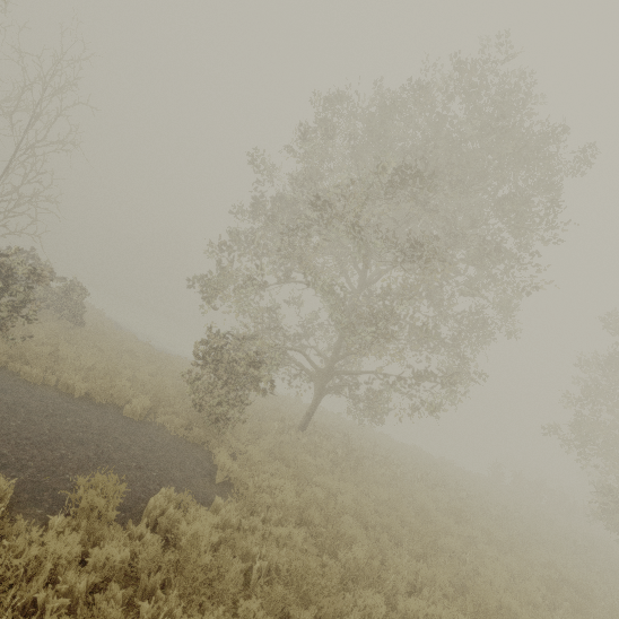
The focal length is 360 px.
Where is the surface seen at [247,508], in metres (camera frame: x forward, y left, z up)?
(6.92, 1.20, -3.88)

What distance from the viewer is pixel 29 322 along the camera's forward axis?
9.95 metres

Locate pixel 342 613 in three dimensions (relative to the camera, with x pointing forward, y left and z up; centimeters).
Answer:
(514, -47, -437)

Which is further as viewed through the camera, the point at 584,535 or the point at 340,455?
the point at 584,535

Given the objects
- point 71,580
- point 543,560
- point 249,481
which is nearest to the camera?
point 71,580

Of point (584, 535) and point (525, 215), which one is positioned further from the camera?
point (584, 535)

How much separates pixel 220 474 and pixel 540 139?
14851 mm

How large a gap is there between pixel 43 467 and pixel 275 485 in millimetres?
4433

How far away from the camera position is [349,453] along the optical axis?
13.6 metres

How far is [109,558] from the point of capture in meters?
4.18

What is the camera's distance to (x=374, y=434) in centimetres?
2530

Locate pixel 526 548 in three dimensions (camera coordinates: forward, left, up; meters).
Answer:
(12.10, -7.20, -7.95)

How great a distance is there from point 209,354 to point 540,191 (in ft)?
40.5

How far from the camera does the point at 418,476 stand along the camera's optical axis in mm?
15870

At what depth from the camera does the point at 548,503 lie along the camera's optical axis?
2619cm

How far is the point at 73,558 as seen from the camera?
12.5 feet

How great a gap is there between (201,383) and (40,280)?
5567 millimetres

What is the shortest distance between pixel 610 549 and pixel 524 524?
21.4 feet

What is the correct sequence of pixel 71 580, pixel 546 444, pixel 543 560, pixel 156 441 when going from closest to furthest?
pixel 71 580 < pixel 156 441 < pixel 543 560 < pixel 546 444

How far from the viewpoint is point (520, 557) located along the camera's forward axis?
33.5 feet

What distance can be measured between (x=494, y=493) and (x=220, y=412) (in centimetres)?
1803
